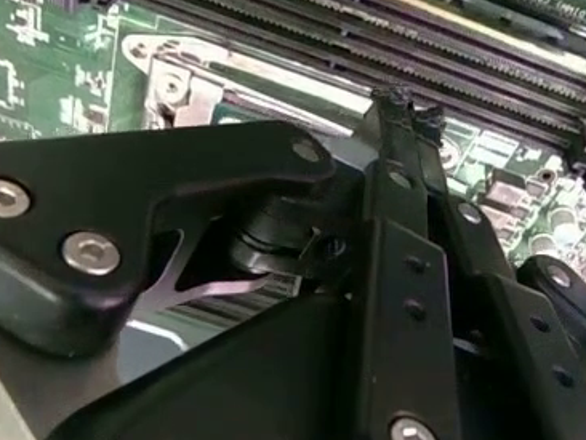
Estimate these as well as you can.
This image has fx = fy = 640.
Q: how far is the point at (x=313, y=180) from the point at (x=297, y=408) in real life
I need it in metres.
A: Around 0.04m.
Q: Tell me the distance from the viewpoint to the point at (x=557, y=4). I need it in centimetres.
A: The depth is 15cm.
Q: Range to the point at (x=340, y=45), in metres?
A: Around 0.17m.
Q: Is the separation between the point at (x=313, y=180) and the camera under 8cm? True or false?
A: False
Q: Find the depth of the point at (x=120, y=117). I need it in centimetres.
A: Close to 20cm.
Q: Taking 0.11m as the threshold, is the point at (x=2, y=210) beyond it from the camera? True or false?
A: False
